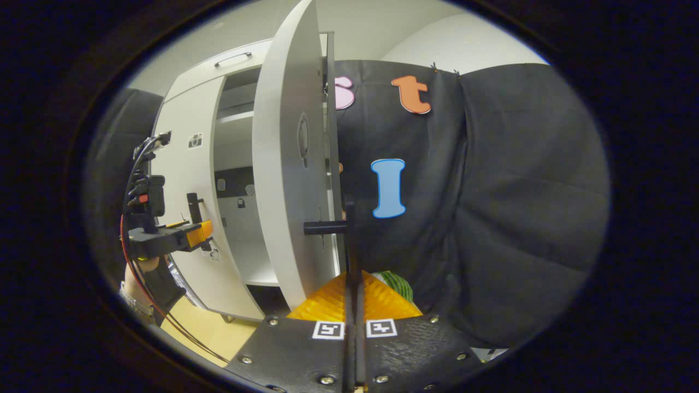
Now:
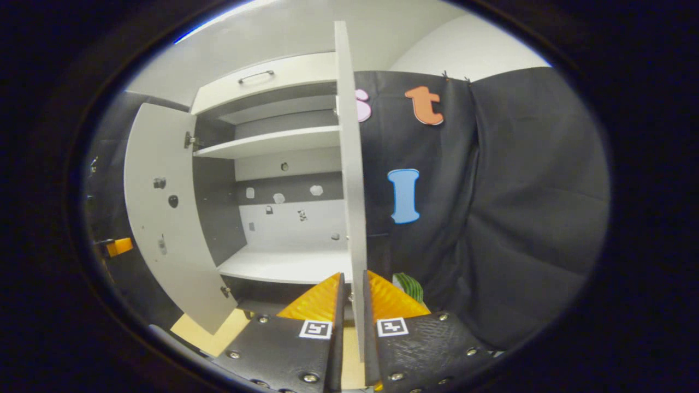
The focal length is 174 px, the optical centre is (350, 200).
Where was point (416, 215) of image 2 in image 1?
[402, 208]
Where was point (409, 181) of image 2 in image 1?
[394, 172]
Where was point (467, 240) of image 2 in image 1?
[456, 236]
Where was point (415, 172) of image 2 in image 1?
[400, 163]
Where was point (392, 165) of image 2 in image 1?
[376, 154]
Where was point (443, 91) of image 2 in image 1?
[431, 81]
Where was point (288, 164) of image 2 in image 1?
hidden
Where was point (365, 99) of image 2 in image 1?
[348, 86]
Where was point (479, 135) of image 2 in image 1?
[468, 126]
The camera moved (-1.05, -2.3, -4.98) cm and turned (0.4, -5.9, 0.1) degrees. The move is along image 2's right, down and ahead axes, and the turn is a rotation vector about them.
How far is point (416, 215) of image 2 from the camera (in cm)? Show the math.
Same point in image 1: (402, 208)
Lens distortion: small
Without the rotation = (402, 208) rotated by (-0.4, 5.9, -0.1) degrees = (422, 209)
Shift in x = 422 - 416 = 6 px, too small to triangulate
Depth ≈ 55.8 cm
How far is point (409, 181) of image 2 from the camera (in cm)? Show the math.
Same point in image 1: (394, 172)
Lens distortion: small
Without the rotation = (394, 172) rotated by (-0.4, 5.9, -0.1) degrees = (414, 172)
Shift in y = 172 - 181 = -9 px, too small to triangulate
Depth ≈ 53.3 cm
